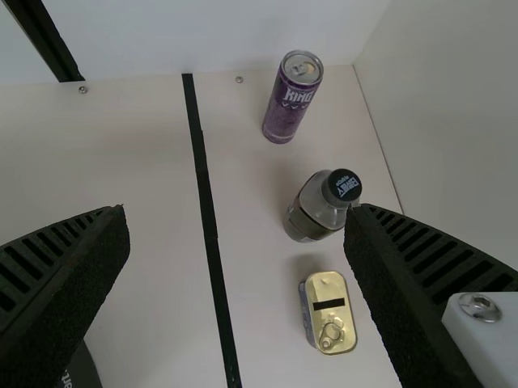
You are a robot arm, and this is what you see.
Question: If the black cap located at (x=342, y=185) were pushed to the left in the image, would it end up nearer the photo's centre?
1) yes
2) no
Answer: 1) yes

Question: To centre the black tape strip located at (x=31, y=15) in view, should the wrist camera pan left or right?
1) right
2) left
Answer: 2) left

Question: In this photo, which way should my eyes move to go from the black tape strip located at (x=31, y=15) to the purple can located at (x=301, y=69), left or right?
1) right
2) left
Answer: 1) right

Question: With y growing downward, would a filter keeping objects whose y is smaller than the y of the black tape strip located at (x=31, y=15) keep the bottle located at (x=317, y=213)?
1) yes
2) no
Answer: 2) no

